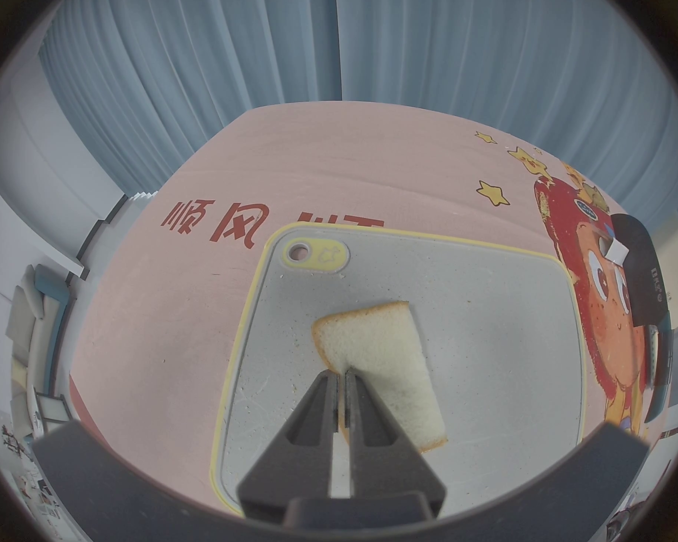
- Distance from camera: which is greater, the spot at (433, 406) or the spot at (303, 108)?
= spot at (303, 108)
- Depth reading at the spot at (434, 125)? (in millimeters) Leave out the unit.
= 235
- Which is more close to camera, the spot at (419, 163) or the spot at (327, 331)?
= spot at (327, 331)
